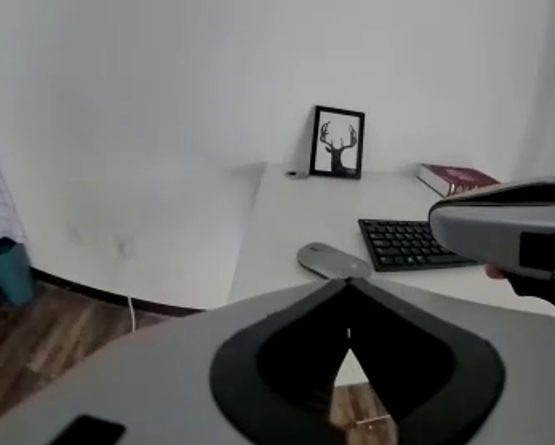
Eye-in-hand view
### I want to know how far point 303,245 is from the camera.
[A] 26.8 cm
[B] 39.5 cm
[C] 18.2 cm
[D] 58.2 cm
B

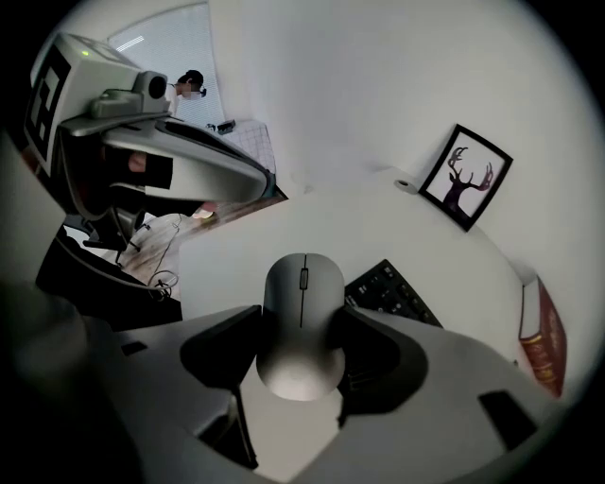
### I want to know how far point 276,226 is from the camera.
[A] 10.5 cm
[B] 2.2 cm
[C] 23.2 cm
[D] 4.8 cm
C

